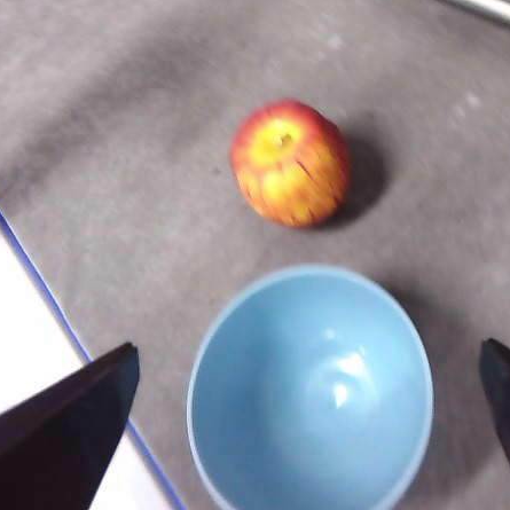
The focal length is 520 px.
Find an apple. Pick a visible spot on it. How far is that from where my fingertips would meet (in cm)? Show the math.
Where the fingertips would meet: pixel (313, 357), depth ≈ 12.3 cm
Apple: pixel (289, 155), depth ≈ 29.3 cm
Ahead = object depth - fingertip depth = 29.3 - 12.3 = 17.0 cm
Right of the fingertips ≈ -1.2 cm
Down from the fingertips ≈ -7.4 cm
Total distance = sqrt(ahead^2 + right^2 + down^2) = sqrt(17.0^2 + (-1.2)^2 + (-7.4)^2) = 18.6 cm
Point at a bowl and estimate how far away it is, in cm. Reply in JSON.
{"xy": [308, 413], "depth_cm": 29.0}
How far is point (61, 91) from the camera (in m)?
0.494
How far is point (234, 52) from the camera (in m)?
0.435
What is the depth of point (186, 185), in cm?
39.3
